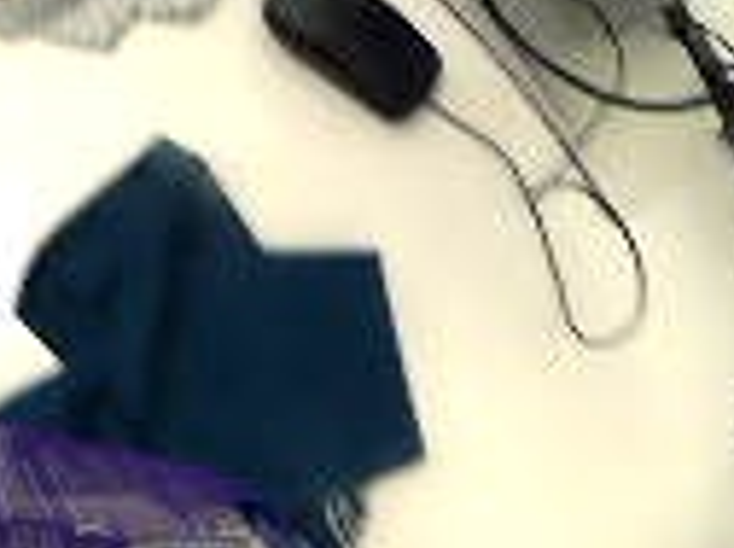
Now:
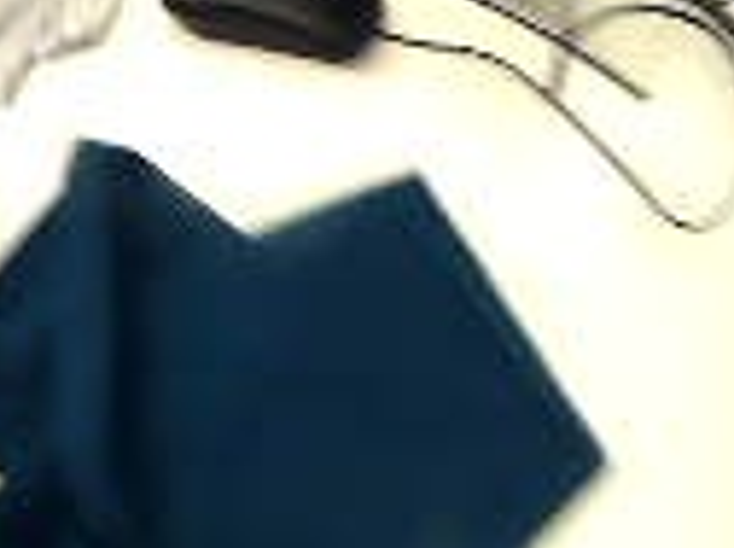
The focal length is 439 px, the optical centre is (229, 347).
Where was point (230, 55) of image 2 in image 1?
[303, 78]
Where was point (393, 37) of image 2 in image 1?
[436, 109]
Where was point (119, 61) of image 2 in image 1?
[213, 45]
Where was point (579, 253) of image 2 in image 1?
[485, 328]
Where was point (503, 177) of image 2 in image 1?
[458, 257]
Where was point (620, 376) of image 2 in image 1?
[474, 416]
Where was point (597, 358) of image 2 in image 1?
[462, 399]
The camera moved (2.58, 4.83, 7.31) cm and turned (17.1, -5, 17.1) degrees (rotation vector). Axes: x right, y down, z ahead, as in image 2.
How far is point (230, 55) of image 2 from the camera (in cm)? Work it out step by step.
Same point in image 1: (303, 78)
Lens distortion: too large to triangulate
Estimated depth ≈ 18.4 cm
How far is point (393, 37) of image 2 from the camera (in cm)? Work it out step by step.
Same point in image 1: (436, 109)
Lens distortion: too large to triangulate
Estimated depth ≈ 17.7 cm
